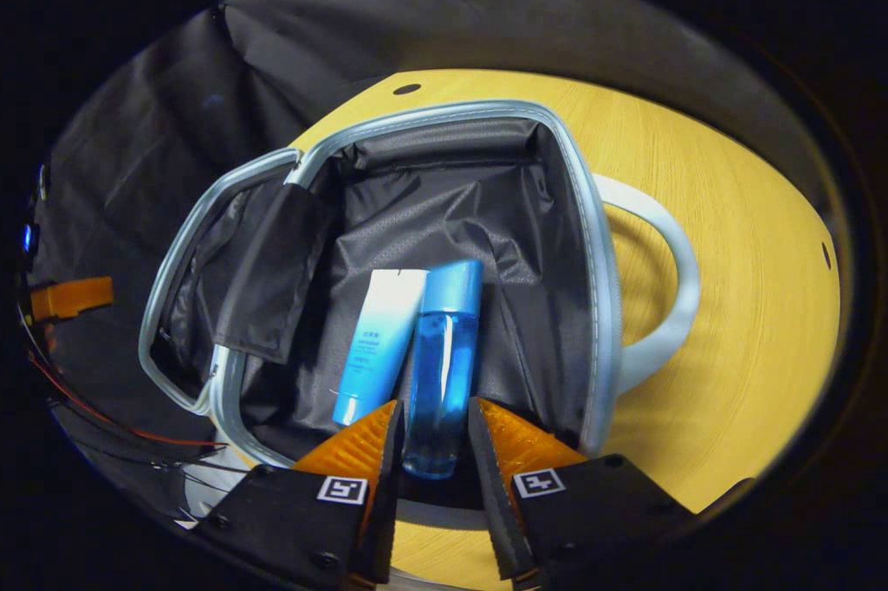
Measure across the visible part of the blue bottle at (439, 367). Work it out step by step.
True size ≈ 3.0 cm
Edges: (413, 365), (472, 371)
Apparent size = sqrt((472 - 413)^2 + (371 - 365)^2) = 59 px
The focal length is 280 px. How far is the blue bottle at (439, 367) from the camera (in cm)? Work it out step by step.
Distance from the camera = focal length * true size / apparent size = 280 * 3.0 / 59 = 14.2 cm
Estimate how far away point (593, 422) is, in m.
0.087
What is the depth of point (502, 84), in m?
0.335
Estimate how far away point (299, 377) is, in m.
0.194
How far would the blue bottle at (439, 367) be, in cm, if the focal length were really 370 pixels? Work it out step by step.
Distance from the camera = focal length * true size / apparent size = 370 * 3.0 / 59 = 18.8 cm
